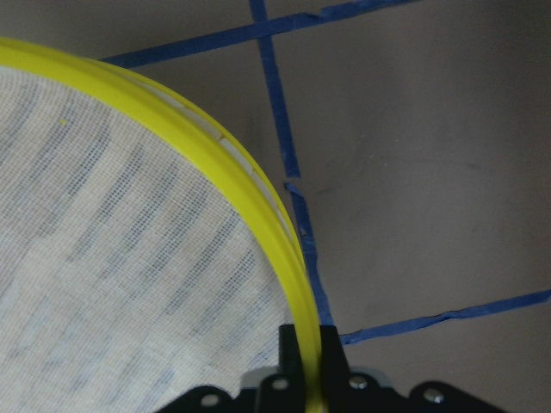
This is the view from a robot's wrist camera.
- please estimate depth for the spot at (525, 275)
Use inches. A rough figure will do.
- The depth is 12 in.
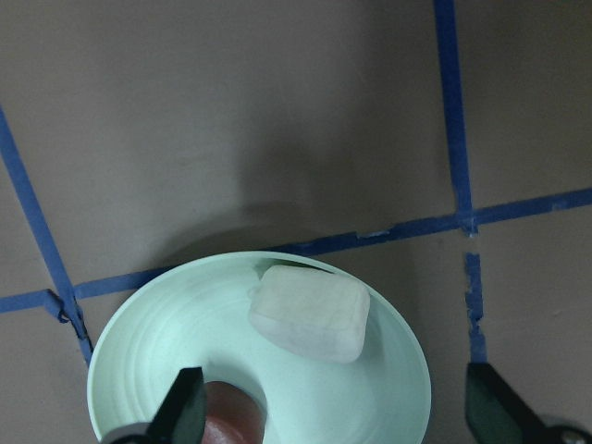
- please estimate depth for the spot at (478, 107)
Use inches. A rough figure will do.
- The depth is 9 in.
